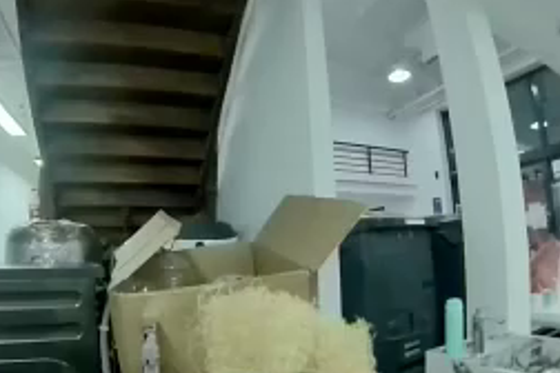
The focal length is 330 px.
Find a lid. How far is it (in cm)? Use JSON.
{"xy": [303, 229], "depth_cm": 117.2}
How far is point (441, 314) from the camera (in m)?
1.57
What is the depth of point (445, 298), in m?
1.60
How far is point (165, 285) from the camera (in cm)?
109.5
